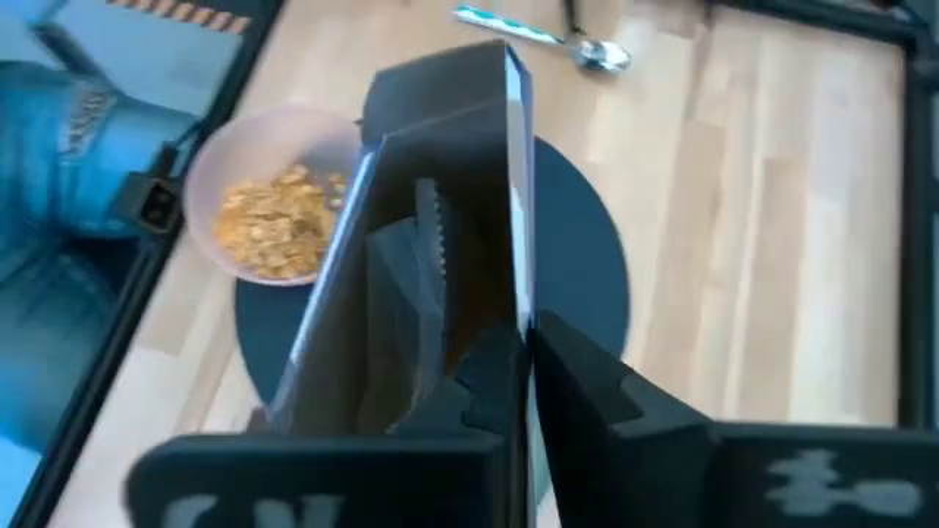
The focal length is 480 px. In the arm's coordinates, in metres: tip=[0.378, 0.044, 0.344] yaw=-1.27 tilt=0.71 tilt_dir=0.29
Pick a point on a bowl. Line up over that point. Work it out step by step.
Bowl: pixel (295, 134)
Spot straight below the gripper: (474, 409)
Error right in the image ≈ -0.177 m
Error up in the image ≈ 0.256 m
Image right, in the arm's axes = (cos(yaw), sin(yaw)) = (cos(-1.27), sin(-1.27)) = (0.296, -0.955)
Image up, in the arm's axes = (-sin(yaw), cos(yaw)) = (0.955, 0.296)
Move = error right × image right + error up × image up = -0.177 × (0.296, -0.955) + 0.256 × (0.955, 0.296) = (0.192, 0.245) m
Goal = tip + move = (0.378, 0.044) + (0.192, 0.245) = (0.570, 0.289) m
Distance to move = √(0.192² + 0.245²) = 0.311 m
Lined up to begin with (within 0.02 m)? 0.311 ≥ 0.02, so no
